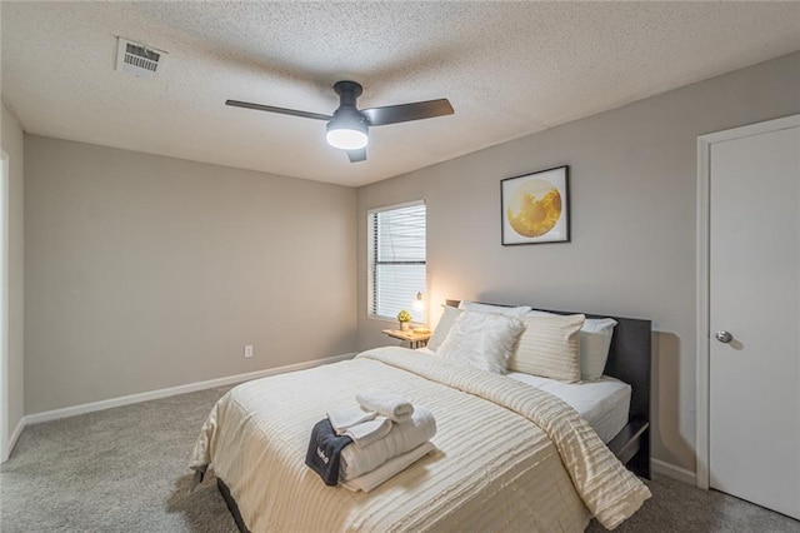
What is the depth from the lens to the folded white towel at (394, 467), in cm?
127.3
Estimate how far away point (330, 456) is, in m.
1.29
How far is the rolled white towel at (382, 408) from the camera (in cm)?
141.6
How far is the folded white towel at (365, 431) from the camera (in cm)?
131.4
